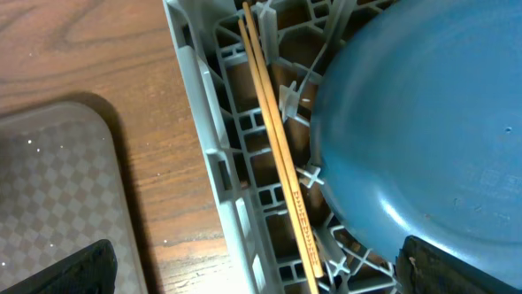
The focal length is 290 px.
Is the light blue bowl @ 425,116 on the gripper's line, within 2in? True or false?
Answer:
False
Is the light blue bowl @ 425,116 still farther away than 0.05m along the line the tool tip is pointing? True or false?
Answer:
True
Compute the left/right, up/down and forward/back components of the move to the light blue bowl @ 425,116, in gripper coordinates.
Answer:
Right: 3.7in / up: 1.1in / forward: 3.2in
